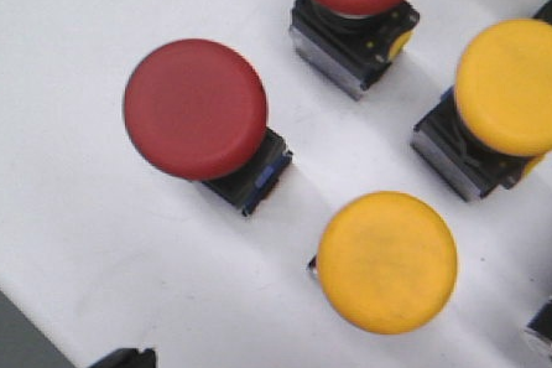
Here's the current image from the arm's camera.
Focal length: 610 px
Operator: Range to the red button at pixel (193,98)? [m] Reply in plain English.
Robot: It's 0.162 meters away.
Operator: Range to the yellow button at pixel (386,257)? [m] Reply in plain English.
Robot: It's 0.161 meters away.
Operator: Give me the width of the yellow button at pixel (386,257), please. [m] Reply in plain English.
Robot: Roughly 0.037 meters.
